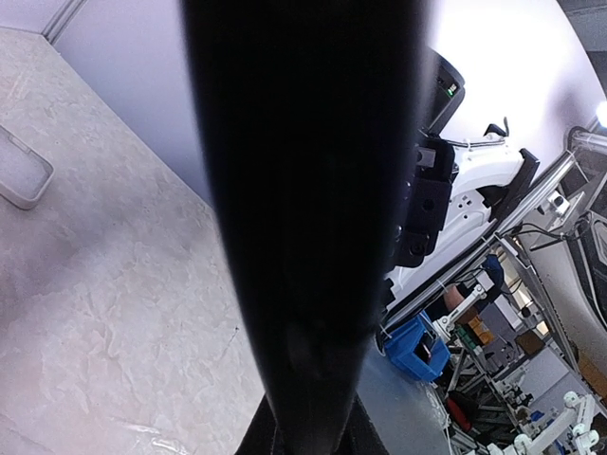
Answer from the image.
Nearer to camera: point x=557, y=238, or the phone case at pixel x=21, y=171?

phone case at pixel x=21, y=171

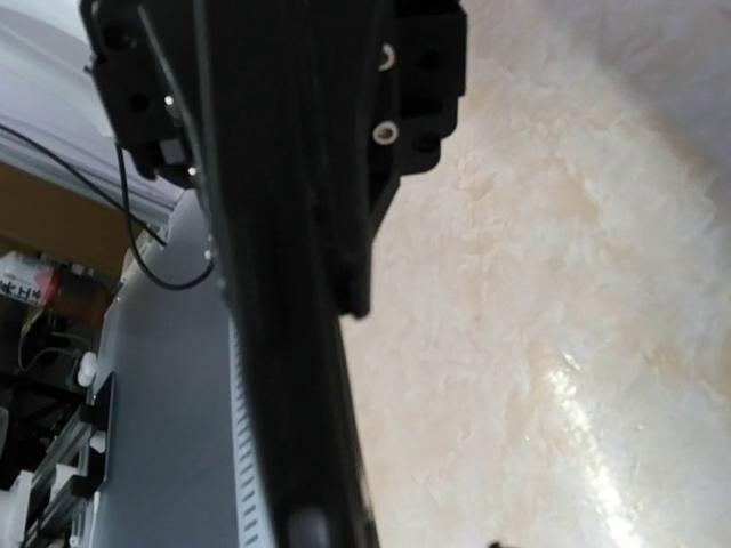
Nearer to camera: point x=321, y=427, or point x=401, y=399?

point x=321, y=427

